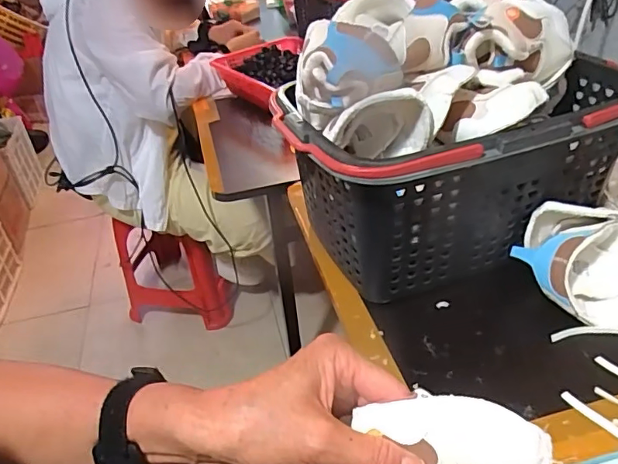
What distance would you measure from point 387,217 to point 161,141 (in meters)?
0.862

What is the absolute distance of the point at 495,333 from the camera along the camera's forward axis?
1.617 feet

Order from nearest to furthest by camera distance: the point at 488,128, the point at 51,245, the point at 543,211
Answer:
the point at 488,128, the point at 543,211, the point at 51,245

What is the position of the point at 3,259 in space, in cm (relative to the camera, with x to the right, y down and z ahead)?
(-109.2, 9.8, 176.6)

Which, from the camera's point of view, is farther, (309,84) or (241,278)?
(241,278)

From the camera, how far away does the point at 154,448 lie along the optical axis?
0.954ft

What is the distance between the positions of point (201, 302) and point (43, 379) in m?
1.145

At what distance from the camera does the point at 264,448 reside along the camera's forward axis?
10.10 inches

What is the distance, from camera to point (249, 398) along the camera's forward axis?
0.886ft

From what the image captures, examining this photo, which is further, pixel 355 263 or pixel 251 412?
pixel 355 263

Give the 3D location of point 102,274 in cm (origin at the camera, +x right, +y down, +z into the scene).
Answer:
(-77.1, 15.8, 185.5)

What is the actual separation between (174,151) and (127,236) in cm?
31.0

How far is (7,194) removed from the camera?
1965mm

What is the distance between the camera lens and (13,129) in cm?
225.3

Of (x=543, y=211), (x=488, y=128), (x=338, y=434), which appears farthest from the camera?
(x=543, y=211)

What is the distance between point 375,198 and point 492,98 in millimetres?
140

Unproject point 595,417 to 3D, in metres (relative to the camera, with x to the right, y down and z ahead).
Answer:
(0.229, 0.149, 0.408)

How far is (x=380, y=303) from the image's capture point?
53.3 cm

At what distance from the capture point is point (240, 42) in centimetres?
121.5

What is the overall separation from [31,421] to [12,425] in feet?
0.046

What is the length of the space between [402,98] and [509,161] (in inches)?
4.71

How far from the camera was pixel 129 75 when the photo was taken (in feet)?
3.330

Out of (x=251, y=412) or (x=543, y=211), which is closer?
(x=251, y=412)
